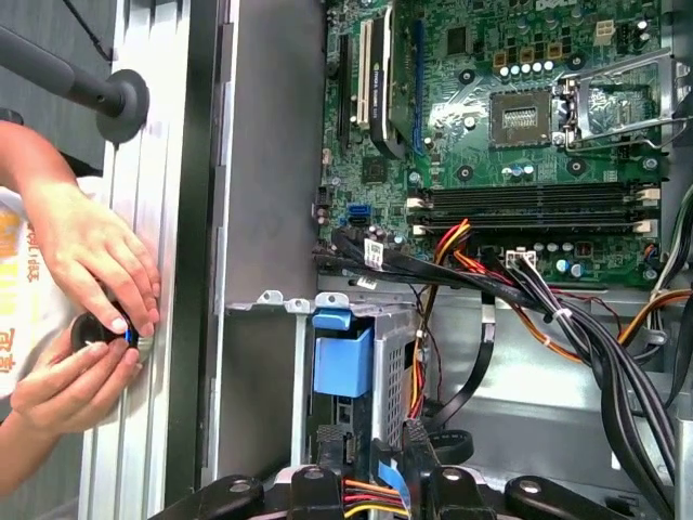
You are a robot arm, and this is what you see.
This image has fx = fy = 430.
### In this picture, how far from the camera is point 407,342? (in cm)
26.3 cm

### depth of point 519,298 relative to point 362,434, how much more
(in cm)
4.7 cm

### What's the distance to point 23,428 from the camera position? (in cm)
46.4 cm

